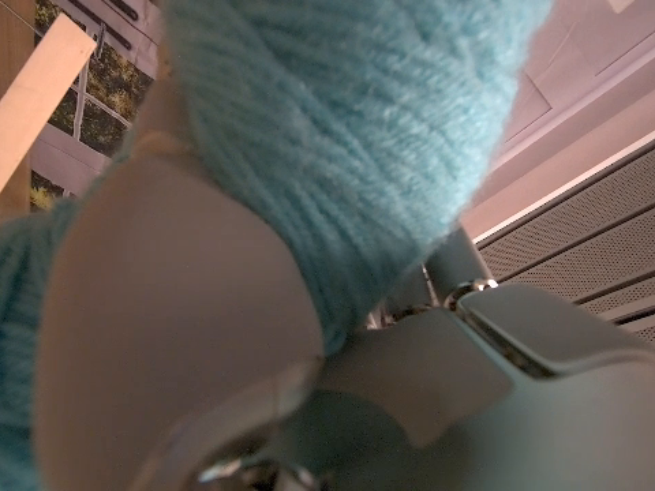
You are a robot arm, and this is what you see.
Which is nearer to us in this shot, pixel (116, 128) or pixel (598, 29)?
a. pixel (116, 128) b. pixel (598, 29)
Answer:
b
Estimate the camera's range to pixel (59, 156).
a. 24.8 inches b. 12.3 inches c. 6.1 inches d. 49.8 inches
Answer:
a
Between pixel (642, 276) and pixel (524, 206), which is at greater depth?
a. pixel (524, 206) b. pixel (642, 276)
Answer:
b
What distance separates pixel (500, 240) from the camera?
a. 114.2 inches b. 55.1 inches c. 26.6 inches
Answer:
b
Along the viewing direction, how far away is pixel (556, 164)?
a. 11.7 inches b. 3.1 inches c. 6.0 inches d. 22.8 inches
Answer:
d
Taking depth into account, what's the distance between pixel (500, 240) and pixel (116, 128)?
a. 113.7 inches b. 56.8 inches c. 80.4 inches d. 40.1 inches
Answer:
b
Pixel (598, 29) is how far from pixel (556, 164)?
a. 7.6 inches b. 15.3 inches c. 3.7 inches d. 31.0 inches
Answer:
a
